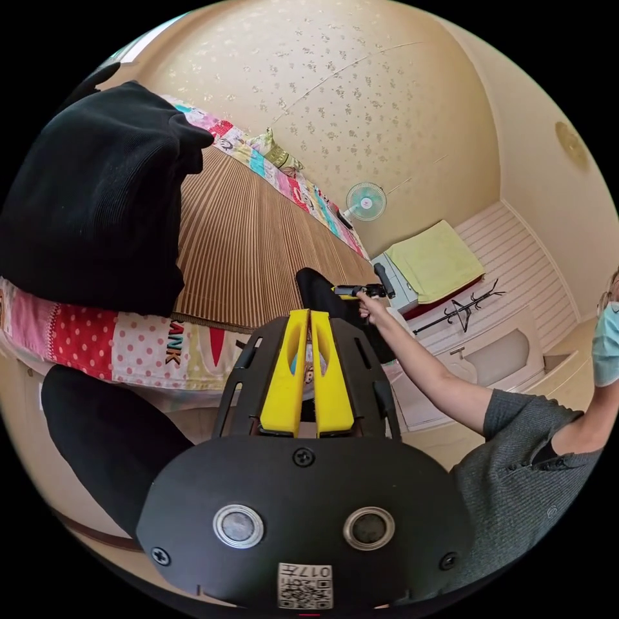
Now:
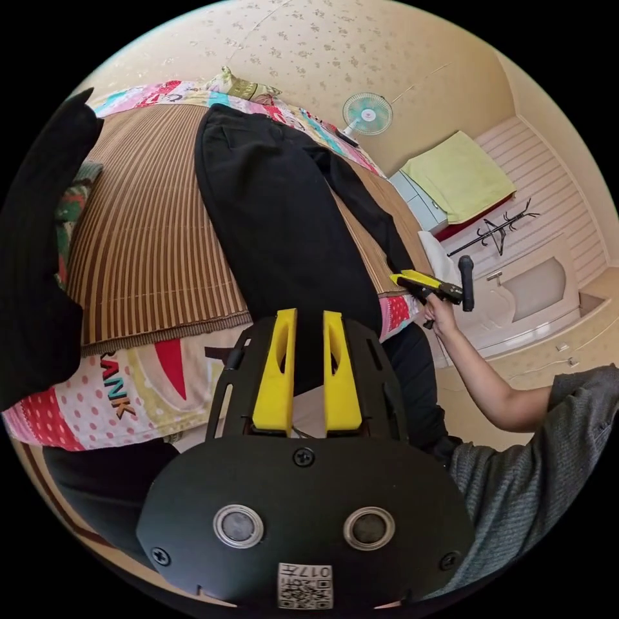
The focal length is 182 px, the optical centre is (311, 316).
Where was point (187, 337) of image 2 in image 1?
[228, 331]
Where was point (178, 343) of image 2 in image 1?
[223, 332]
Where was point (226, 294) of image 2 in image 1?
[253, 316]
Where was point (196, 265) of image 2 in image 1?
[238, 294]
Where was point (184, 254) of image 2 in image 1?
[232, 285]
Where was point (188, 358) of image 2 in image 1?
[226, 343]
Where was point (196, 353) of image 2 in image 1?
[231, 342]
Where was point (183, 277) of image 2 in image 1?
[231, 298]
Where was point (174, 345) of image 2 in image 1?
[220, 333]
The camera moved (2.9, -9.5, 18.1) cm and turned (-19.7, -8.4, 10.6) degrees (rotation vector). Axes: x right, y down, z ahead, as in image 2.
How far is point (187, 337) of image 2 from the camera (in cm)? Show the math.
In image 1: (228, 331)
Lens distortion: too large to triangulate
Depth by eye ≈ 19.2 cm
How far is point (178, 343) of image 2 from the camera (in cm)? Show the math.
In image 1: (223, 332)
Lens distortion: too large to triangulate
Depth by eye ≈ 18.4 cm
